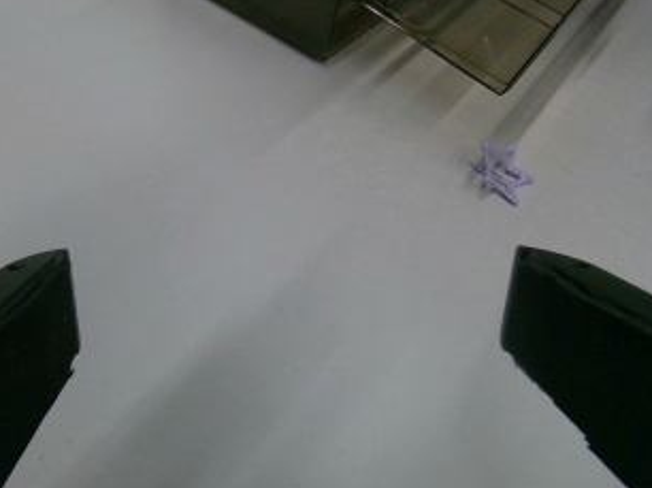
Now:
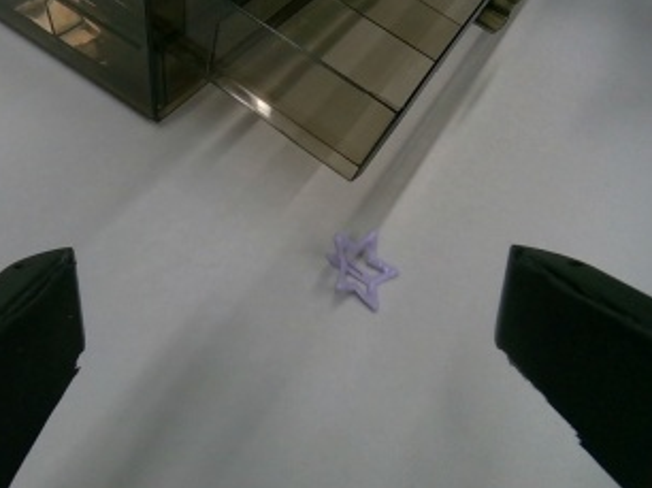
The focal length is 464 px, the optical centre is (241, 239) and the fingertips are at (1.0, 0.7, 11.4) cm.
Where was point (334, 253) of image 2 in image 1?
[480, 158]
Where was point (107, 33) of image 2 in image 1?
out of view
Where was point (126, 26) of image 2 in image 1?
out of view
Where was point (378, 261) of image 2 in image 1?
[515, 169]
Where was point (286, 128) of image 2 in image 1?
[446, 54]
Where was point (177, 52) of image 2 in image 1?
out of view
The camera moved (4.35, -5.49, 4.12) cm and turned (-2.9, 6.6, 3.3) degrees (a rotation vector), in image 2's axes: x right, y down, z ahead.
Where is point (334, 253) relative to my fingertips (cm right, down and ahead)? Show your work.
Same point in image 1: (480, 158)
Lens distortion: small
With the camera's turn undone = (480, 158) rotated by (2.9, -6.6, -3.3) degrees = (413, 127)
Disparity in y = 127 - 253 = -126 px
Pixels from centre = 127 - 239 = -112 px
Depth = (focal length * move down - pixels from centre * move ahead) / disparity = (464 * (-5.49) - (-112) * 4.12) / (-126) = (-2547.36 - (-461.44)) / (-126) = -2085.92 / (-126) = 16.6 cm
Right of the camera = (x - centre x) * depth / focal length = (334 - 241) * 16.6 / 464 = 3.3 cm
Down from the camera = (y - centre y) * depth / focal length = (253 - 239) * 16.6 / 464 = 0.5 cm
From the fingertips = (right, down, depth) - fingertips = (3.3, 0.5, 16.6) - (1.0, 0.7, 11.4) = (2.3, -0.2, 5.2) cm
Between the fingers? no
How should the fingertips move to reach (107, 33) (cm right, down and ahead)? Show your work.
Same point in image 1: out of view, so can't triangulate
Depth ≈ 17.0 cm
Right of the camera = (x - centre x) * depth / focal length = (107 - 241) * 17.0 / 464 = -4.9 cm
Down from the camera = (y - centre y) * depth / focal length = (33 - 239) * 17.0 / 464 = -7.5 cm
From the fingertips = (right, down, depth) - fingertips = (-4.9, -7.5, 17.0) - (1.0, 0.7, 11.4) = (-5.9, -8.2, 5.6) cm
Between the fingers? no
